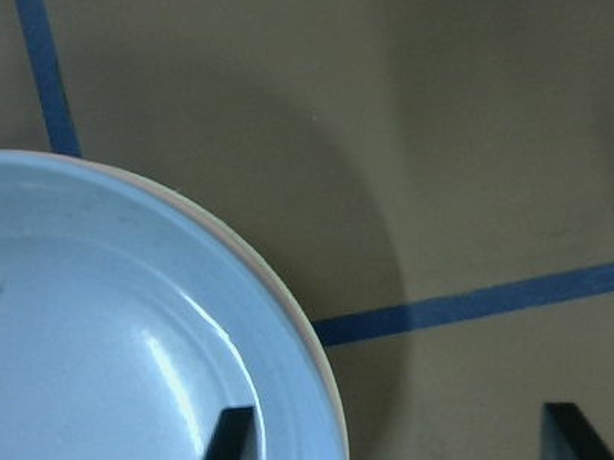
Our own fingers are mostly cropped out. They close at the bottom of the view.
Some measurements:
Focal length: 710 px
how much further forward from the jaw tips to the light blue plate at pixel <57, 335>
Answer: Approximately 9.0 centimetres
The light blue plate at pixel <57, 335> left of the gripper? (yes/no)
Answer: Yes
